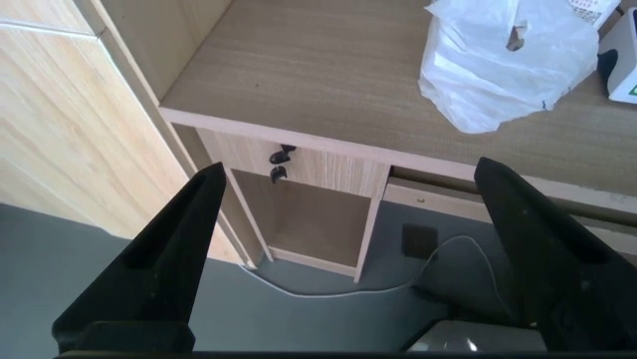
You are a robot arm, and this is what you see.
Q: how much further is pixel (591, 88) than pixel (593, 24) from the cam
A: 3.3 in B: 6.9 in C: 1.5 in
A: A
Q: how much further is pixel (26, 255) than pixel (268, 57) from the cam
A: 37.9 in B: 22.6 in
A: B
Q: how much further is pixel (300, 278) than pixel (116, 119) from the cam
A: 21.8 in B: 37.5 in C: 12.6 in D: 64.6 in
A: A
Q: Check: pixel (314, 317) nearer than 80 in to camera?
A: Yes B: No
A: A
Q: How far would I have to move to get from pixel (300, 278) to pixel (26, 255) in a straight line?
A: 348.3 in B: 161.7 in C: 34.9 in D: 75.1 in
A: C
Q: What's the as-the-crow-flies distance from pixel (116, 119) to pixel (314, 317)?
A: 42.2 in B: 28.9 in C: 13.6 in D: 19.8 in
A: B
